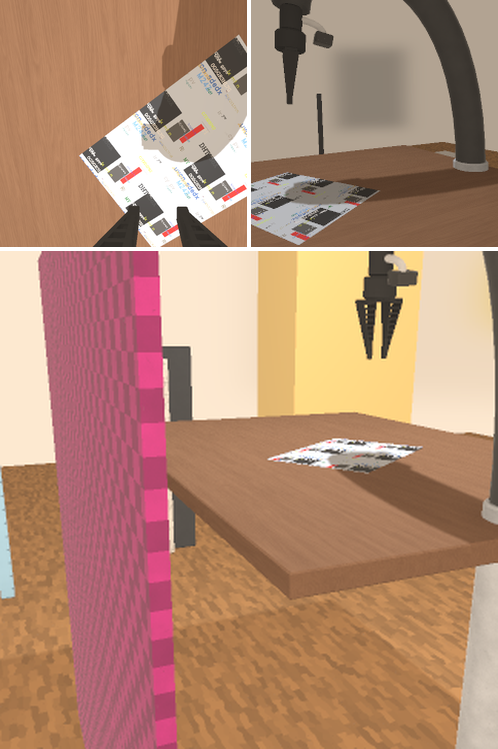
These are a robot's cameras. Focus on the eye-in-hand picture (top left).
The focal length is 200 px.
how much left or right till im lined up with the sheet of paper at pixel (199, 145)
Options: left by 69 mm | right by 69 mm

right by 69 mm

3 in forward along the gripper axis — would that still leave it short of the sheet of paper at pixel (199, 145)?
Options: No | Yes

Yes

